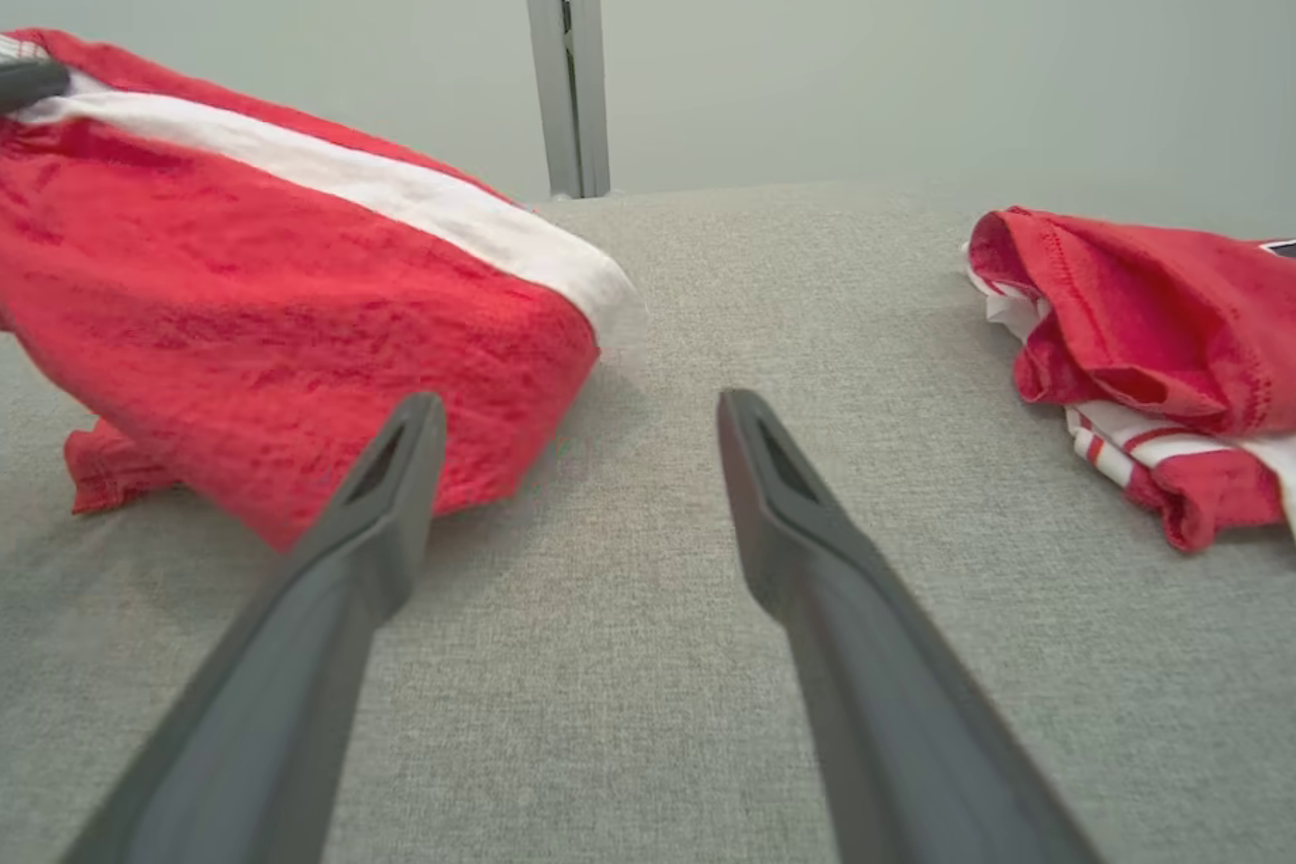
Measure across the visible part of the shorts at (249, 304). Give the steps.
True size ~ 12.1 cm
Edge pixels: (187, 486), (314, 117)
Size in pixels = sqrt((314 - 187)**2 + (486 - 117)**2) = 390 px
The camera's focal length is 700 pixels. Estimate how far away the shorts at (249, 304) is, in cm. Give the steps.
Distance from the camera = focal length * true size / size in pixels = 700 * 12.1 / 390 = 21.7 cm
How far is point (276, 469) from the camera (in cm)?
19.0
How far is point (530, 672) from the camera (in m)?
0.201
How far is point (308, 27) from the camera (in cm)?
76.0
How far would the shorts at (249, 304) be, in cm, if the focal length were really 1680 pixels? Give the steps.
Distance from the camera = focal length * true size / size in pixels = 1680 * 12.1 / 390 = 52.1 cm
